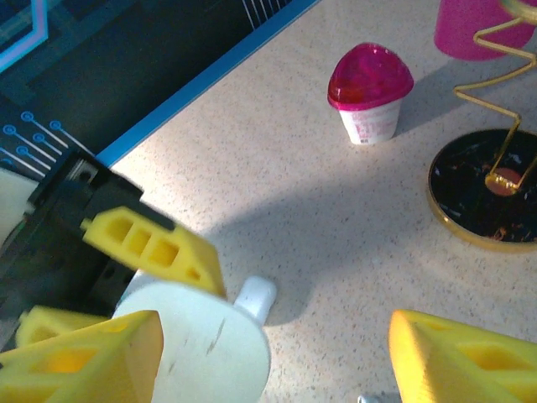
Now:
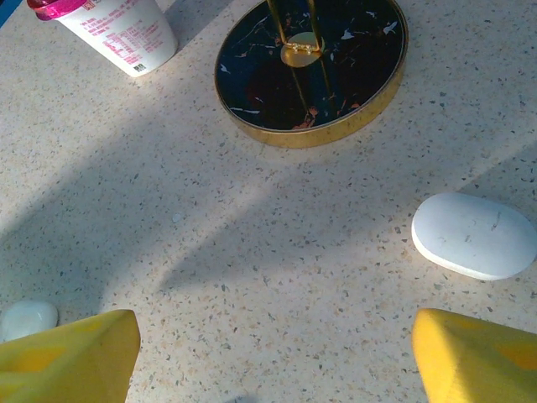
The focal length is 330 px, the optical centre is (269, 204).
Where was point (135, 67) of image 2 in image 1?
[361, 140]
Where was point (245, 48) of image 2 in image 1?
[456, 162]
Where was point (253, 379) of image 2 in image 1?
hidden
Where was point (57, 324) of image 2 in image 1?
[274, 299]
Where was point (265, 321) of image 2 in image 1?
hidden
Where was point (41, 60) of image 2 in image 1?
[276, 99]
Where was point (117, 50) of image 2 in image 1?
[360, 130]
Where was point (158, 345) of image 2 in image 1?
[347, 340]
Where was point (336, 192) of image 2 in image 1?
[501, 289]
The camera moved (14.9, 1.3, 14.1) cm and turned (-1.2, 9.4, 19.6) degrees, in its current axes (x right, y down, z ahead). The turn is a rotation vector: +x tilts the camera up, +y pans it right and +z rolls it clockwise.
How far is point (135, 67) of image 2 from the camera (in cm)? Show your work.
In image 1: (361, 140)
Lens distortion: small
Without the rotation = (361, 140) rotated by (1.2, -9.4, -19.6) degrees = (279, 117)
Disparity in x = 279 - 135 = 144 px
Pixels from centre = 279 - 269 = 10 px
Depth = (focal length · move right - pixels from centre · move ahead) / disparity = (330 · 14.9 - 10 · 14.1) / 144 = (4917 - 141) / 144 = 4776 / 144 = 33.2 cm
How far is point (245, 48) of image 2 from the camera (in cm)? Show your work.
In image 1: (456, 162)
Lens distortion: small
Without the rotation = (456, 162) rotated by (1.2, -9.4, -19.6) degrees = (368, 111)
Disparity in x = 368 - 245 = 123 px
Pixels from centre = 368 - 269 = 99 px
Depth = (focal length · move right - pixels from centre · move ahead) / disparity = (330 · 14.9 - 99 · 14.1) / 123 = (4917 - 1395.9) / 123 = 3521.1 / 123 = 28.6 cm
